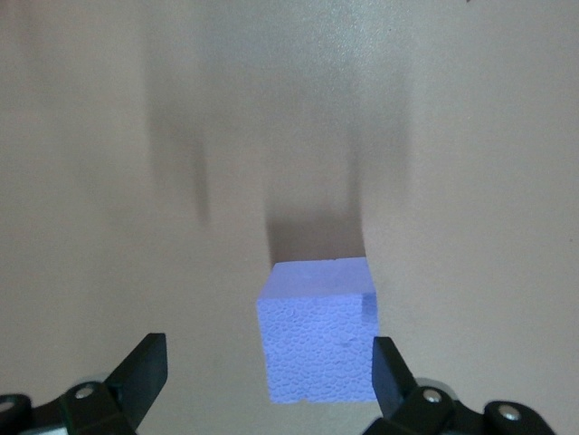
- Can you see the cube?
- Yes
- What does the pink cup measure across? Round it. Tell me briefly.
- I can't find the pink cup in this picture.
